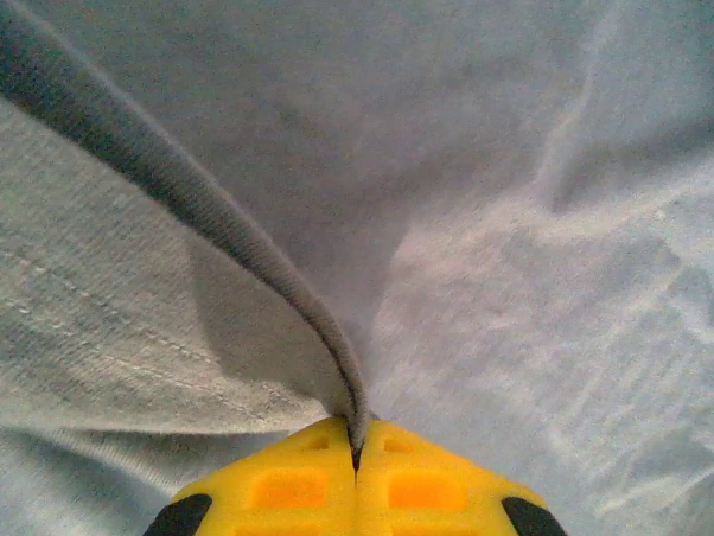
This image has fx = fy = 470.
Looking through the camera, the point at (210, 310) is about 10.1cm away.
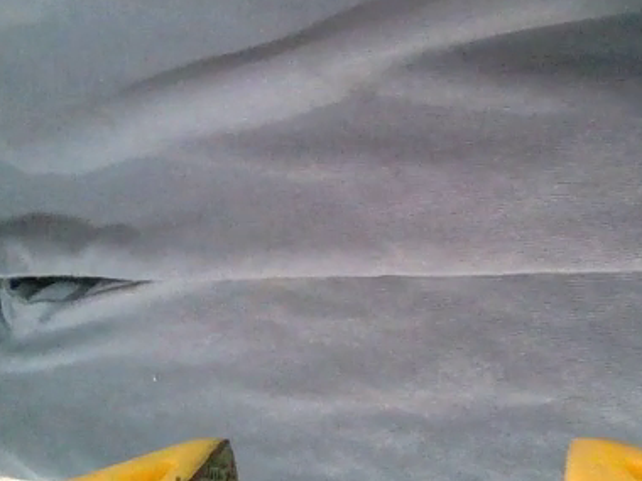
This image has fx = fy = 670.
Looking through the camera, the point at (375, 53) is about 19.3cm away.
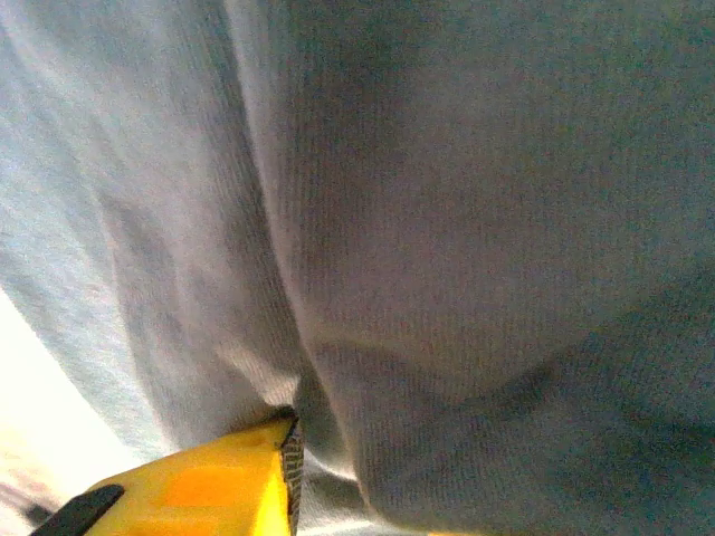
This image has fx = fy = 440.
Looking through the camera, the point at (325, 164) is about 6.6cm away.
